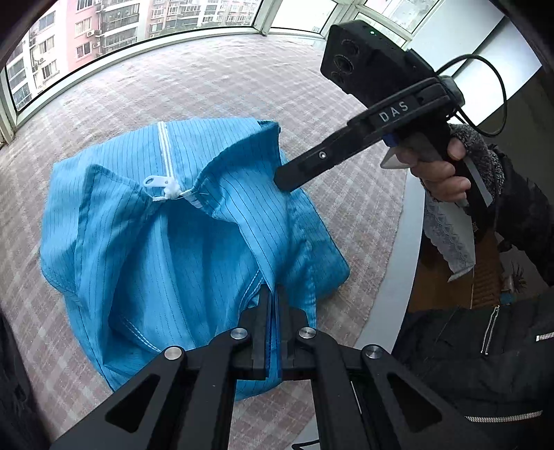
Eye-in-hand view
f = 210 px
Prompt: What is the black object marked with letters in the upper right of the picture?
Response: It is a hand-held gripper device.

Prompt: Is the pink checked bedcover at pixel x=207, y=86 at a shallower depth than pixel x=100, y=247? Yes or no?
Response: No

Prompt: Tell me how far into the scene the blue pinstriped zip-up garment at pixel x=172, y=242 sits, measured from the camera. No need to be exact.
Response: 126mm

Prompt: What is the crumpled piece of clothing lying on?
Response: It is lying on a flat surface with a pale checked pattern.

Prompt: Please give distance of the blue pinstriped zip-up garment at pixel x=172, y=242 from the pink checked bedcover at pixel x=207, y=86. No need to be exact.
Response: 290mm

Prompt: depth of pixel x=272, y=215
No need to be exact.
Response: 134mm

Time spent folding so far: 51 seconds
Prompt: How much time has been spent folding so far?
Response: 51 seconds have been spent folding so far.

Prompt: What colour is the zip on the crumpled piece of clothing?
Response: The zip is white.

